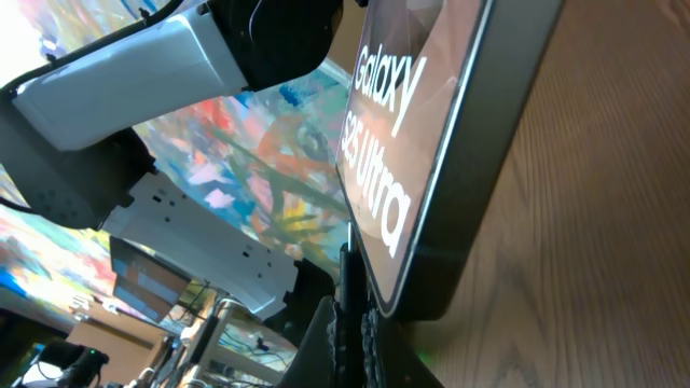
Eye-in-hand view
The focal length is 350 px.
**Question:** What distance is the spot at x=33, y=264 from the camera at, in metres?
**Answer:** Roughly 2.989m

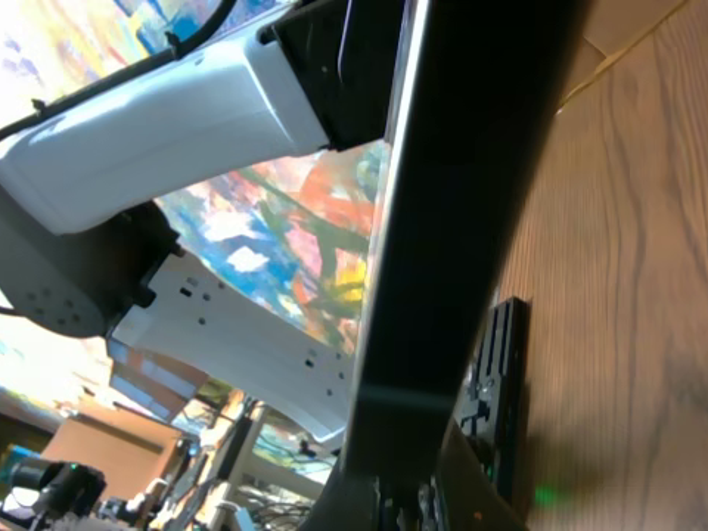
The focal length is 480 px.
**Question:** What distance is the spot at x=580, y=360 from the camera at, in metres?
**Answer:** Roughly 0.434m

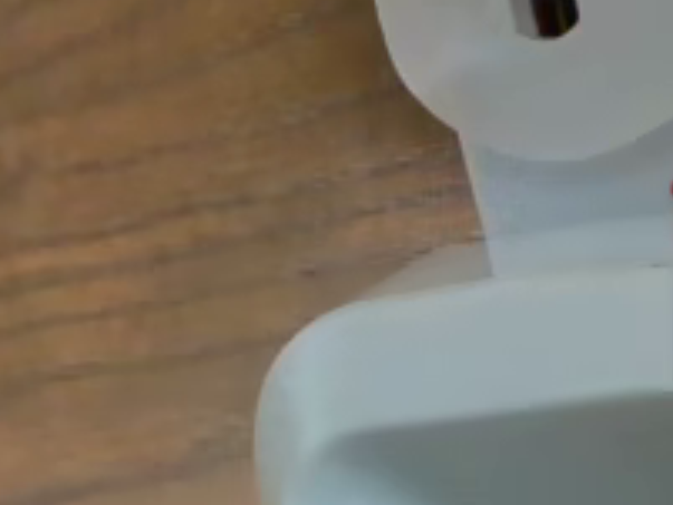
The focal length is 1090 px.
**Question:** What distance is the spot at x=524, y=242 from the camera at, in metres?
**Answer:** Roughly 0.108m

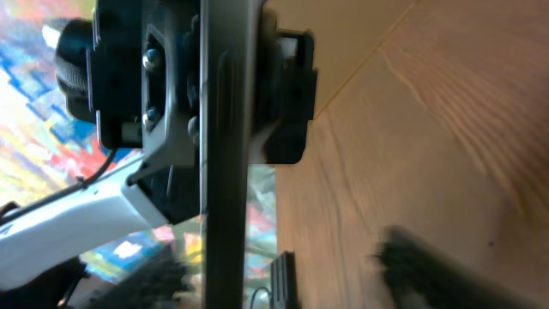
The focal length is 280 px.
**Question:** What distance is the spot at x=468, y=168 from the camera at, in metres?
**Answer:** Roughly 0.350m

